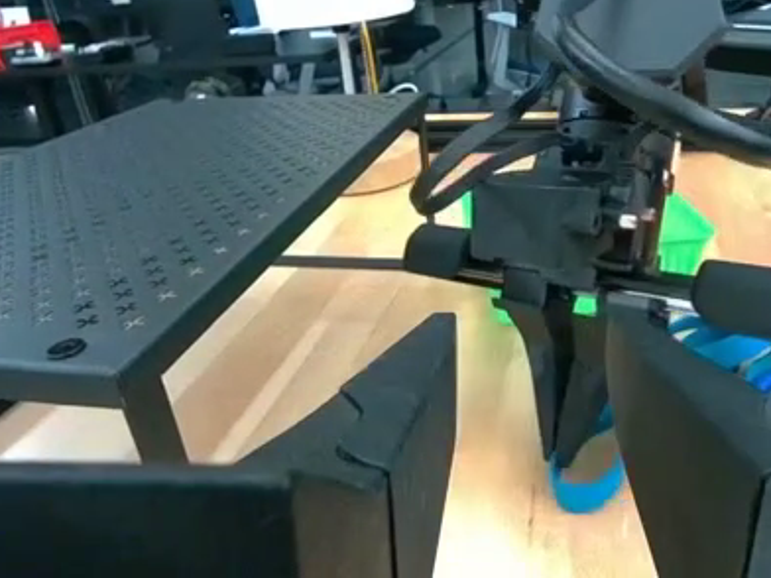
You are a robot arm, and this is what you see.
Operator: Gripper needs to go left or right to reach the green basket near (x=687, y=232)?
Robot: Easy: right.
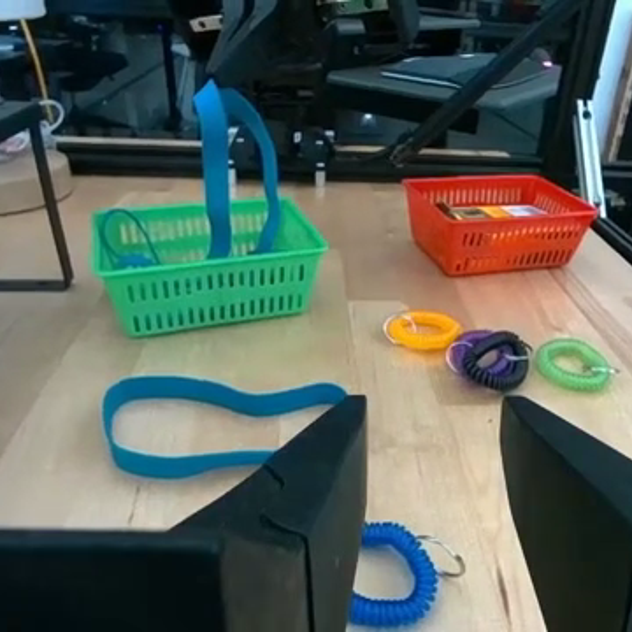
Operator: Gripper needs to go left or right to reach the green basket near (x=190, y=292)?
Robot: Easy: left.
